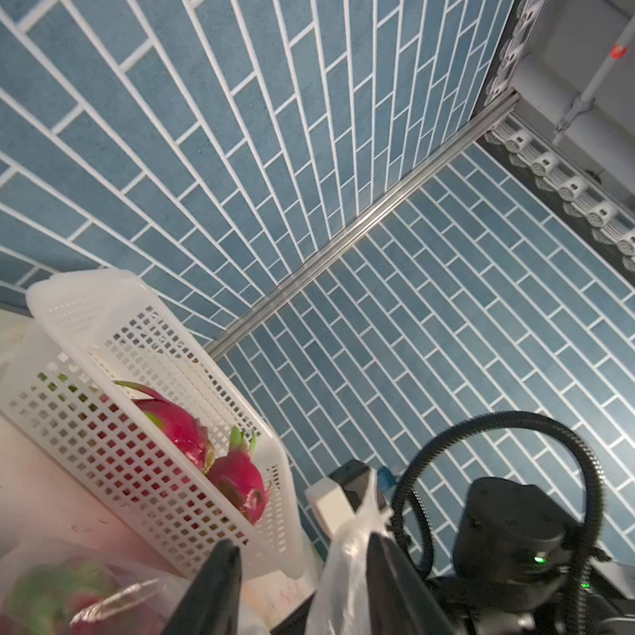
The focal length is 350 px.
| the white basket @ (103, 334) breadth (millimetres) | 329 |
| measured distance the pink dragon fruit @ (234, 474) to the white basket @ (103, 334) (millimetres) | 257 |
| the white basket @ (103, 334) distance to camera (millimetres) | 481 |
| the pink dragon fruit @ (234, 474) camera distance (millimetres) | 399 |
